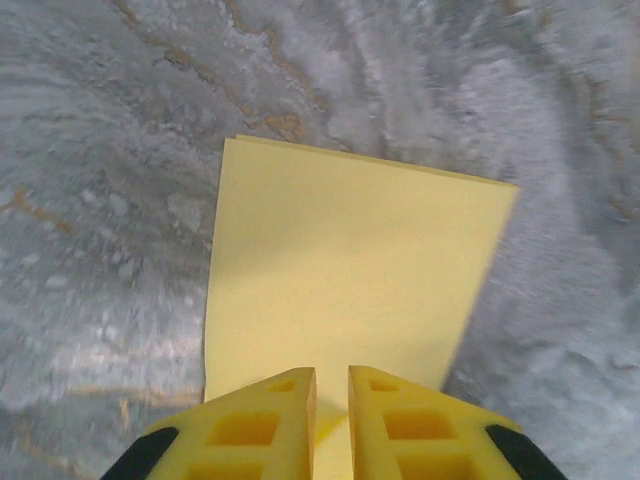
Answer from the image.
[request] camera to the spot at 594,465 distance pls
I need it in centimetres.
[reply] 26.4 cm
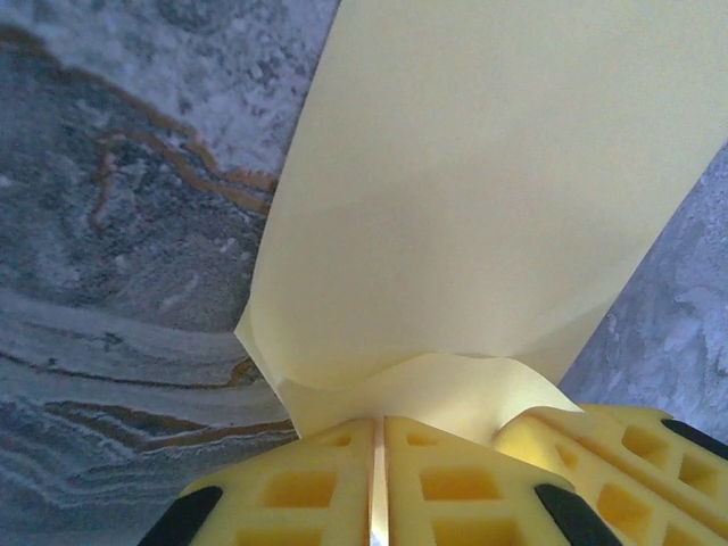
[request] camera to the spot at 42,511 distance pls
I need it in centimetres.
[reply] 6.3 cm
